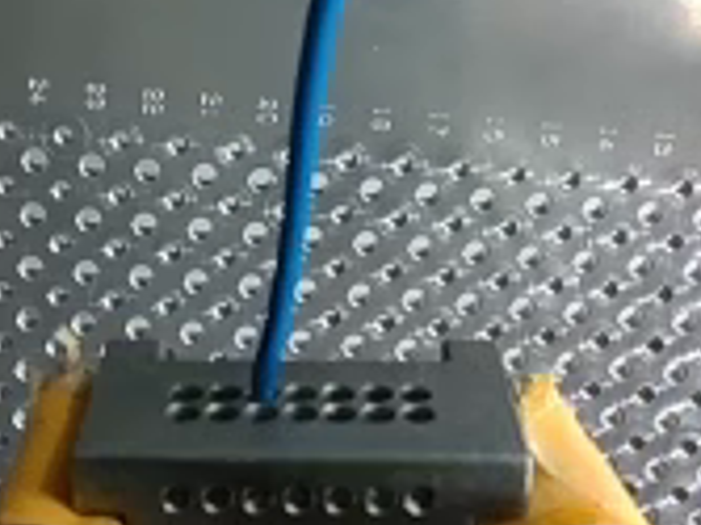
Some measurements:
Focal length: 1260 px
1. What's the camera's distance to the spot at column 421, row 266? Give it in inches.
18.0
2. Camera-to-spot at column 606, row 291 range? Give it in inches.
18.4
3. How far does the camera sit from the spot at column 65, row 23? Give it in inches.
16.7
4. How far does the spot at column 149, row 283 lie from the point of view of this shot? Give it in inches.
17.9
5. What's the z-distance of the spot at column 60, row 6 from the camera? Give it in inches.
16.6
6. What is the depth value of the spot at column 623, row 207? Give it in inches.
17.9
